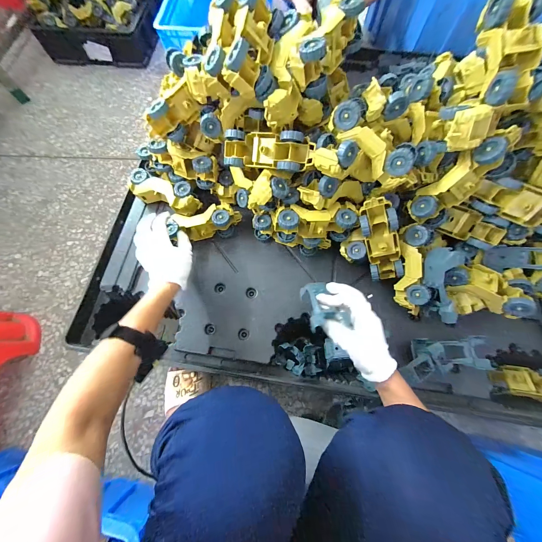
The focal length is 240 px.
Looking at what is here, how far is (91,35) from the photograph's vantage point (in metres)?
0.886

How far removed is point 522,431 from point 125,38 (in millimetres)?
1686

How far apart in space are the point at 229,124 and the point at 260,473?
526 mm

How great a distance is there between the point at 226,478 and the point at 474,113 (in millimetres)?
529

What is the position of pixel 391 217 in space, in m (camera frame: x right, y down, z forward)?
(0.215, -0.096, 0.420)

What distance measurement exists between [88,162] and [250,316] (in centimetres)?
80.0

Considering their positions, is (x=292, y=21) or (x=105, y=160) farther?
(x=105, y=160)

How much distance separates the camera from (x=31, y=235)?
0.710 meters

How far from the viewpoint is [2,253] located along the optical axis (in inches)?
26.97

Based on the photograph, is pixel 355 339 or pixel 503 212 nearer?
pixel 355 339

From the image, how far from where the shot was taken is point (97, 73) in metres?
0.938

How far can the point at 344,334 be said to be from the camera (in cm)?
34.5

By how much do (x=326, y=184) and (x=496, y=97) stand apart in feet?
0.853

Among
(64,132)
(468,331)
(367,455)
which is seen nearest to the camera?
(367,455)

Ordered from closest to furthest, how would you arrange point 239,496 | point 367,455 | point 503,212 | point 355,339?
point 239,496, point 367,455, point 355,339, point 503,212

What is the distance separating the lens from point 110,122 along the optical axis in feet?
2.784

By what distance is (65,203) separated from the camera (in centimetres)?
75.1

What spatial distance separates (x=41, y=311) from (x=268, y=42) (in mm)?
818

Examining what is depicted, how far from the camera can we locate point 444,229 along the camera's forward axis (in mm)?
471

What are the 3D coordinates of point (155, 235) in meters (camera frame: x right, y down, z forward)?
(-0.212, -0.066, 0.431)

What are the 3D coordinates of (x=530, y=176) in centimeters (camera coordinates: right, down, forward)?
(45.0, -16.4, 40.8)

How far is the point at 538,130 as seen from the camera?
37.4cm

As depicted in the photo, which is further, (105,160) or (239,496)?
(105,160)
